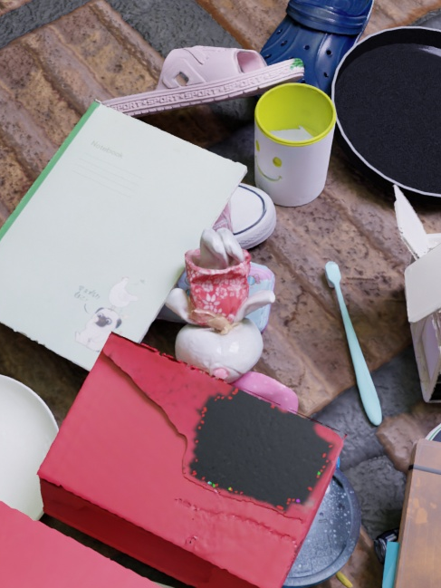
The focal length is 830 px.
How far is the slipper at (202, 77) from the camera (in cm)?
90.5
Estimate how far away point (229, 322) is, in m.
0.715
